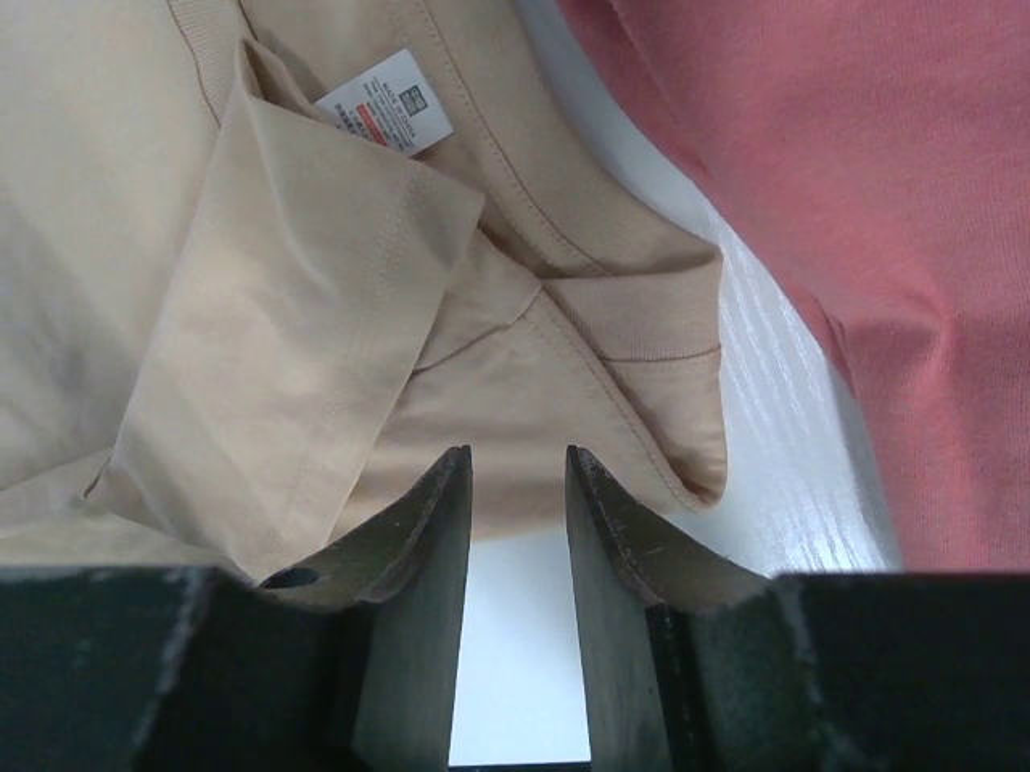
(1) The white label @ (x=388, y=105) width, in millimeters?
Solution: 25
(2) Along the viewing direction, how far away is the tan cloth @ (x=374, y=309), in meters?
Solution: 0.192
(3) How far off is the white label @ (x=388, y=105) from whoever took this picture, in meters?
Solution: 0.172
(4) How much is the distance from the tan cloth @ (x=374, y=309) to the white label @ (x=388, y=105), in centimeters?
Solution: 5.9
